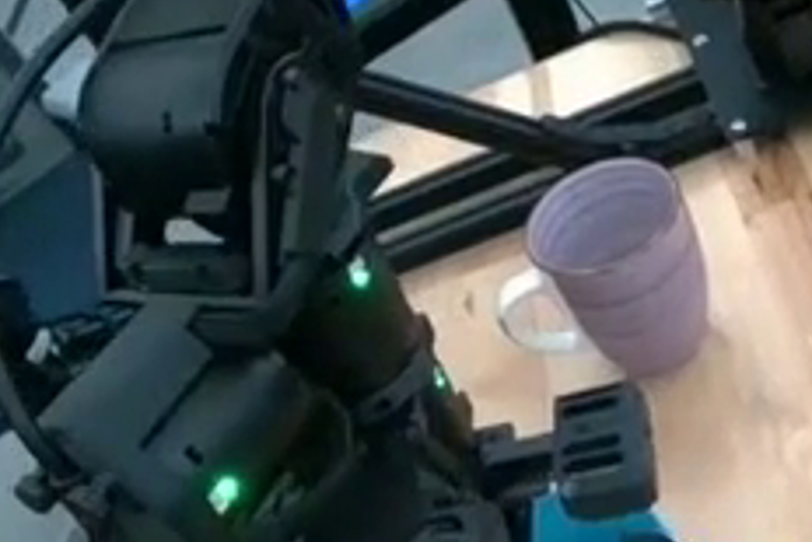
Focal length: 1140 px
In a NumPy image array indexed as img[row, col] with row 0 at the top, is the row index of the light purple mug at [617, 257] smaller than that of the handle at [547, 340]? Yes.
With y measured upward from the image's bottom edge, is the y of the light purple mug greater than the y of the handle? Yes.
A person stands in front of the camera, facing it. Which of their hands, left or right, is nearer to the handle? Left.
If air were blown at the handle from the outside inward toward the photo's middle, which way would the handle be pushed, right or left? Left.
